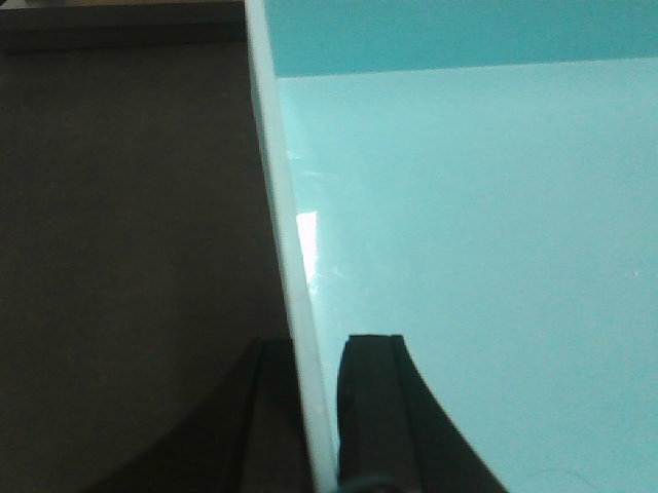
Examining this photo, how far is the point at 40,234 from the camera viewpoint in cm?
60.7

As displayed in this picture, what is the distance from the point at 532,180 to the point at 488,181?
0.02 metres

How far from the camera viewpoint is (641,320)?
0.21 m

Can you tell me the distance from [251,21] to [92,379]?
0.43 metres

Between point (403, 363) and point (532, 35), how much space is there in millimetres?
199

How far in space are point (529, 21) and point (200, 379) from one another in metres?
0.41

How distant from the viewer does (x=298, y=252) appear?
119 mm

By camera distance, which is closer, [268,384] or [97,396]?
[268,384]

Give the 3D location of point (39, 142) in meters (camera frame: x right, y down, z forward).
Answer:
(-0.377, -0.108, 0.718)

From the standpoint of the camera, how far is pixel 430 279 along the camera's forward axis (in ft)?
0.67

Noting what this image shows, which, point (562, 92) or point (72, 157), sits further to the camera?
point (72, 157)

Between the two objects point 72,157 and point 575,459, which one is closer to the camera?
point 575,459

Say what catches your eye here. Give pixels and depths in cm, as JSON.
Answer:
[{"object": "blue bin", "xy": [463, 257], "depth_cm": 21.1}]

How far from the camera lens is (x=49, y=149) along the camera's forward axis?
0.71m

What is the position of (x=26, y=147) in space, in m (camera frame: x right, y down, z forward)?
(-0.391, -0.100, 0.711)

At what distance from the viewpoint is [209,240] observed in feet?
2.00

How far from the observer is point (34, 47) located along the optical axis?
0.82 meters

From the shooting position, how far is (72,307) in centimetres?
54.0
